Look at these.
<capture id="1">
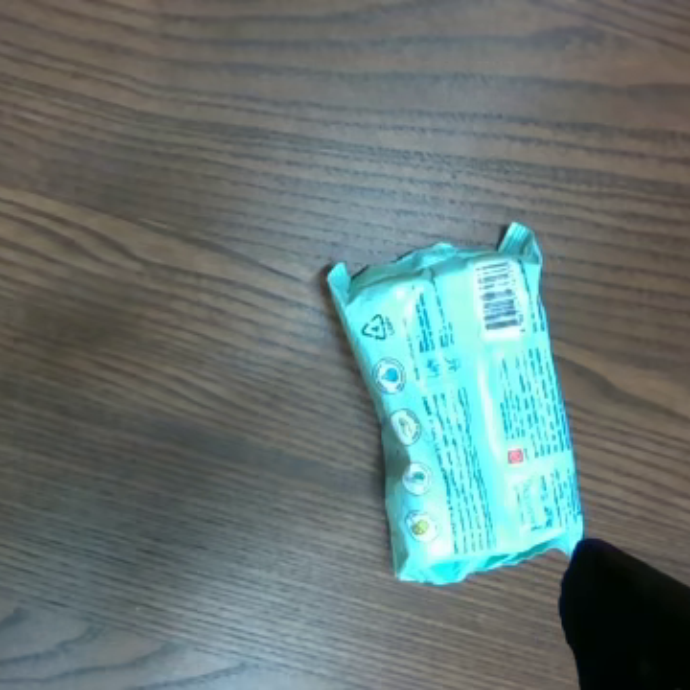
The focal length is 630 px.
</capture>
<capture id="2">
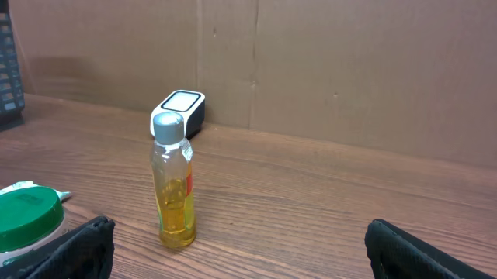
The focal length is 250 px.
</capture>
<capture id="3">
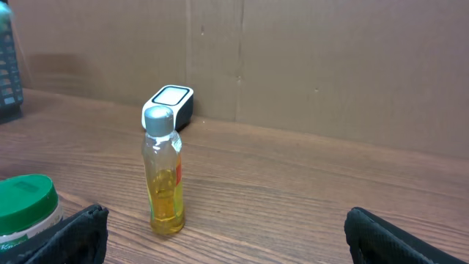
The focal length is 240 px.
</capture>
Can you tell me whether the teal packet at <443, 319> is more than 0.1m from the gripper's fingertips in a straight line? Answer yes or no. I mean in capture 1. yes
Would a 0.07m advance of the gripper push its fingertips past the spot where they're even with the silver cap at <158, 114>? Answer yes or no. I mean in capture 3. no
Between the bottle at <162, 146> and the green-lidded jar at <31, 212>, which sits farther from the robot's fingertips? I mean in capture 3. green-lidded jar
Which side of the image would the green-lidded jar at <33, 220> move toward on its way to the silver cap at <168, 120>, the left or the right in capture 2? right
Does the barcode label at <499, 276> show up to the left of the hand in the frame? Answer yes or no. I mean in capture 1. no
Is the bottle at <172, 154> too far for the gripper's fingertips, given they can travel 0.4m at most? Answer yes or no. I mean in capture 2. no
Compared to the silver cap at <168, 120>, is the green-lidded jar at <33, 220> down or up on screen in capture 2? down
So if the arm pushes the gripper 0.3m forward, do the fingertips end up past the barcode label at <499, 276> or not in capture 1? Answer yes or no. yes
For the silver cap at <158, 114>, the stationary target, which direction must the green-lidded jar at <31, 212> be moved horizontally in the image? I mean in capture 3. right
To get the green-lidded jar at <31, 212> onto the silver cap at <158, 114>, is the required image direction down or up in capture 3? up
